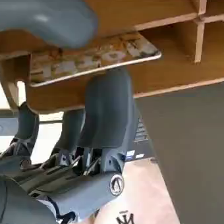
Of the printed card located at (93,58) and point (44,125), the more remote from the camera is point (44,125).
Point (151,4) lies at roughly 15.5 cm from the camera.
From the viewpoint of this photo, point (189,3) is 15.3 cm away.
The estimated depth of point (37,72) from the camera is 12.7 cm.
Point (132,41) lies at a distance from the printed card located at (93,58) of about 2.2 cm.
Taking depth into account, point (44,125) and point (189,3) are 33.6 cm apart.
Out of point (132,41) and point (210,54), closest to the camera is point (132,41).
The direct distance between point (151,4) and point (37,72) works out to 7.3 cm.
